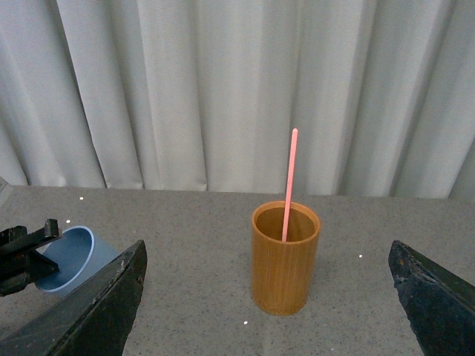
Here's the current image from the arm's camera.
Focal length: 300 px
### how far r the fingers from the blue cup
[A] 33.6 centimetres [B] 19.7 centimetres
A

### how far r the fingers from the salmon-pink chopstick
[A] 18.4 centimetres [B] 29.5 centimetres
B

